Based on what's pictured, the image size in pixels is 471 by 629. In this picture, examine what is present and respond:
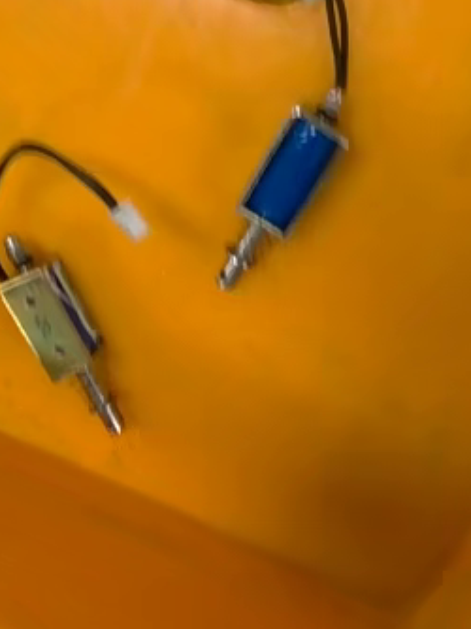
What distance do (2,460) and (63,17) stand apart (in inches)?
4.94

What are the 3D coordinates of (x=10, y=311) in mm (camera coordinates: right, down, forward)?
(-59, -1, 197)

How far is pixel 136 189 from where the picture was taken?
0.199 m

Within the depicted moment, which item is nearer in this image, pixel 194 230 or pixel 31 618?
pixel 31 618

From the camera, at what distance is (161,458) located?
8.96 inches

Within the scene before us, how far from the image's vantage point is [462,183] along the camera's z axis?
192mm

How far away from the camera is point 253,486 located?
9.02 inches

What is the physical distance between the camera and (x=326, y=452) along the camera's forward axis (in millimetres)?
223

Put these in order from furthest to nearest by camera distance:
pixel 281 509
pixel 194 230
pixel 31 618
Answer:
pixel 281 509 → pixel 194 230 → pixel 31 618

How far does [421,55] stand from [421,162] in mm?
27

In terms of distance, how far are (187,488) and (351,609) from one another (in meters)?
0.066

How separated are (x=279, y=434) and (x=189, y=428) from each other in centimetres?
2.7

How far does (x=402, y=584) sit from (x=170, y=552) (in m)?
0.077

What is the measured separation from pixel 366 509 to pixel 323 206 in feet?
0.318

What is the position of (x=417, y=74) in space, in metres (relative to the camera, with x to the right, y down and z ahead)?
(0.046, -0.060, 0.183)

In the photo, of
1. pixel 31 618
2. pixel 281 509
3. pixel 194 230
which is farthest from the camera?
pixel 281 509

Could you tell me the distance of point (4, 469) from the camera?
220 mm

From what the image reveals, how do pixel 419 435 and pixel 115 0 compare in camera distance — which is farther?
pixel 419 435

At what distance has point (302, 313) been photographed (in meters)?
0.208

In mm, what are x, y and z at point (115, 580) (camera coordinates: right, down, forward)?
(-32, 72, 202)

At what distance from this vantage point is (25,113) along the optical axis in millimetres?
194

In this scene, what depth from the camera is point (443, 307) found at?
20.4 centimetres

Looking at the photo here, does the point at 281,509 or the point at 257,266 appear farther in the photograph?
the point at 281,509
